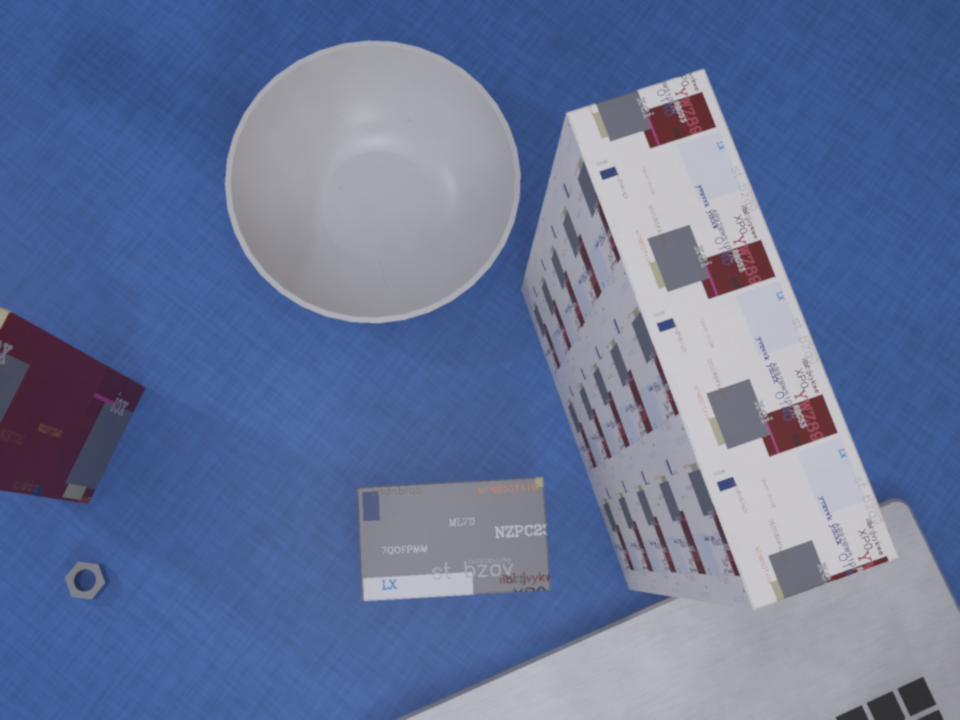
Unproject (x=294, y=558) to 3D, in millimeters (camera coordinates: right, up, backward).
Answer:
(-105, -112, -645)

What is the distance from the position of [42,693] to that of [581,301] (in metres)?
0.376

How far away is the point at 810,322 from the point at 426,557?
268mm

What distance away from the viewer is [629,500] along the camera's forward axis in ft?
1.795

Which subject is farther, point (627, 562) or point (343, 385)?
point (343, 385)

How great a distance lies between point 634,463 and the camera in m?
0.503

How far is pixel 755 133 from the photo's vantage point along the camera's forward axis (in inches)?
27.38

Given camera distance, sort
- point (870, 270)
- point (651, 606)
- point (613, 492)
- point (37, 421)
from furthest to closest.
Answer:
1. point (870, 270)
2. point (651, 606)
3. point (613, 492)
4. point (37, 421)

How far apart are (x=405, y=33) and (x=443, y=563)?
32.5cm

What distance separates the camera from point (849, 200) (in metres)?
0.689

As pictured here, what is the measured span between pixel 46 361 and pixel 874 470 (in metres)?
0.452

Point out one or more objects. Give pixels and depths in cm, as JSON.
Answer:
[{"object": "bowl", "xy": [372, 181], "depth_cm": 68.0}, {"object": "box", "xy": [691, 361], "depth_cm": 39.3}]

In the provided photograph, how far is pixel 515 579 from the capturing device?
1.945 feet

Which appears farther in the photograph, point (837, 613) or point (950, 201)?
point (950, 201)

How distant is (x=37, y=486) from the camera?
0.562 metres

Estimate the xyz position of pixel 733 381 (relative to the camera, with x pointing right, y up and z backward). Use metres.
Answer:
(0.087, -0.007, -0.392)

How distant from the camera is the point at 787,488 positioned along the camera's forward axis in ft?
1.267

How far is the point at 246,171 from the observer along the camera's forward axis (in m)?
0.644
